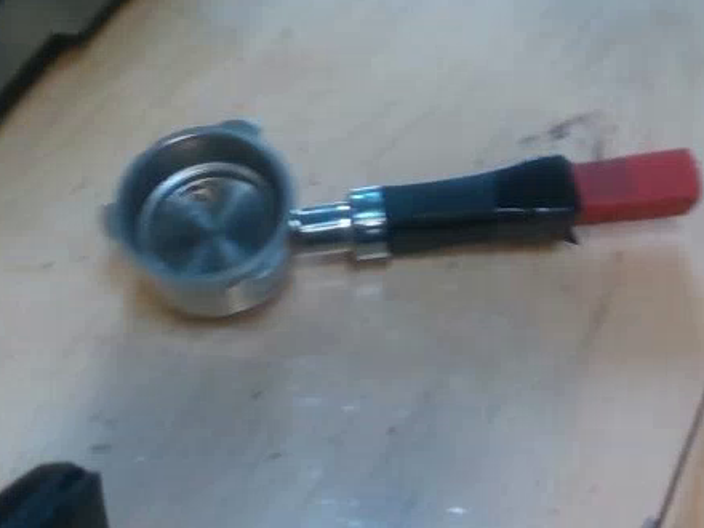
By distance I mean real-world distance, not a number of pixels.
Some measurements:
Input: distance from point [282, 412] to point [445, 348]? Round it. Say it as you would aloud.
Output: six centimetres
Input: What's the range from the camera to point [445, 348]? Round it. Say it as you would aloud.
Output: thirty-four centimetres
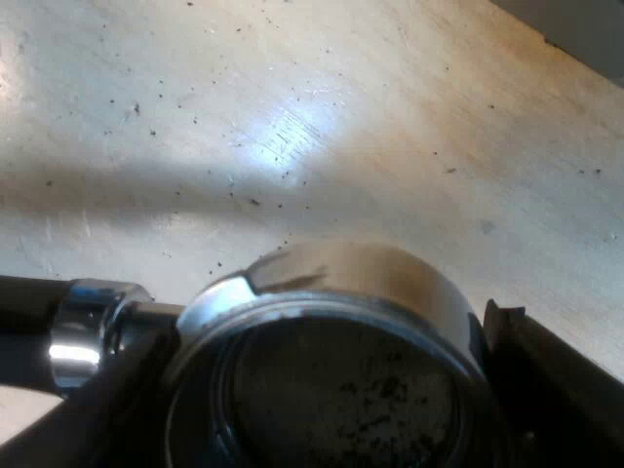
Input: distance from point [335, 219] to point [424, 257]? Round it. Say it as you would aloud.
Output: four centimetres
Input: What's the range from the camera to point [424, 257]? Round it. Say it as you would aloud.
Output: twenty-two centimetres
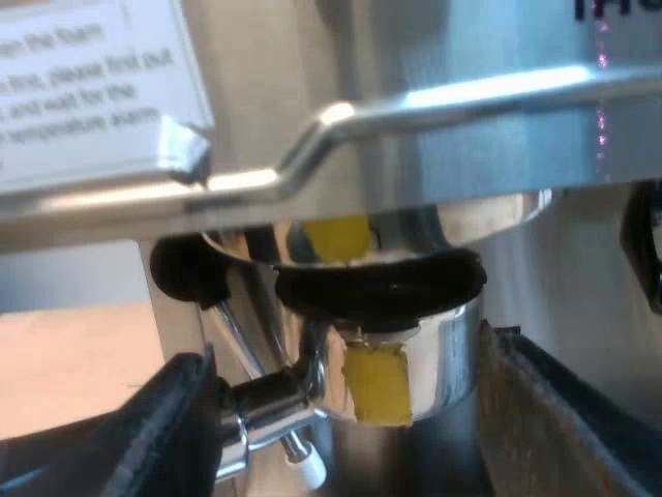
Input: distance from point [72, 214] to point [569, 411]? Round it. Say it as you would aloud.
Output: eight centimetres
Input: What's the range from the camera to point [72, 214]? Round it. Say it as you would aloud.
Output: eleven centimetres
